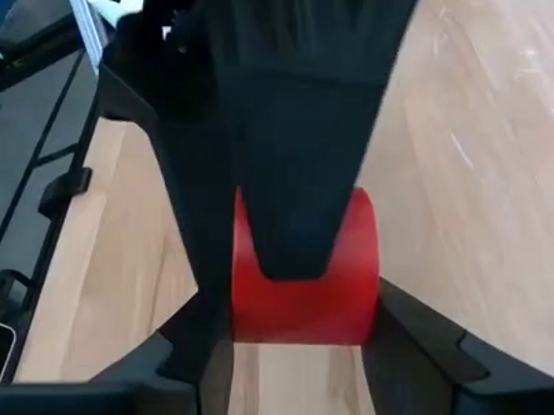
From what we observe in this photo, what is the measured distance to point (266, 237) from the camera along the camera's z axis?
0.258ft

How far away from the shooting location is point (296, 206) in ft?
0.260

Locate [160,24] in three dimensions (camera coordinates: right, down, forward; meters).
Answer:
(-0.036, -0.057, 0.137)

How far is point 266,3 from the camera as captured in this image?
72 millimetres

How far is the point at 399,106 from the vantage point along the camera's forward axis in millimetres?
272

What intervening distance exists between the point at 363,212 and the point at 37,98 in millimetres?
3217

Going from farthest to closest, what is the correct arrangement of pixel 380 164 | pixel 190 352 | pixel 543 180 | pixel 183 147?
pixel 380 164, pixel 543 180, pixel 183 147, pixel 190 352

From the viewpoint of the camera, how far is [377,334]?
0.294ft

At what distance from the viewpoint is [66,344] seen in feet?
0.920

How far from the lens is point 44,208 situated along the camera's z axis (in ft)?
1.268

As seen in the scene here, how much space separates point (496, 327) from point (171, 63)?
159mm

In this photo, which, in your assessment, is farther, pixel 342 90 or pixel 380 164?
pixel 380 164

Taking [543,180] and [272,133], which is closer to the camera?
[272,133]

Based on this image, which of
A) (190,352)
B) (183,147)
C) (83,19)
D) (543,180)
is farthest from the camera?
(83,19)

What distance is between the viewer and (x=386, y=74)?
80mm

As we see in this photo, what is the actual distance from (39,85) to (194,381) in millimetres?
3391

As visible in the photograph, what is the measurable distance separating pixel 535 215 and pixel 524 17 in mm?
137

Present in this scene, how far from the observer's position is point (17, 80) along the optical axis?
61.4 centimetres

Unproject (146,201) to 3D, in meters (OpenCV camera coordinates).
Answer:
(-0.098, -0.005, 0.327)

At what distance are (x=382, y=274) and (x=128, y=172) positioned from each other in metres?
0.232

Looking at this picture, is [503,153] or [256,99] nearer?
[256,99]

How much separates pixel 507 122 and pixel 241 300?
0.653ft

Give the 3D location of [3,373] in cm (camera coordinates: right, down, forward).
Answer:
(-17.9, 10.8, 27.8)
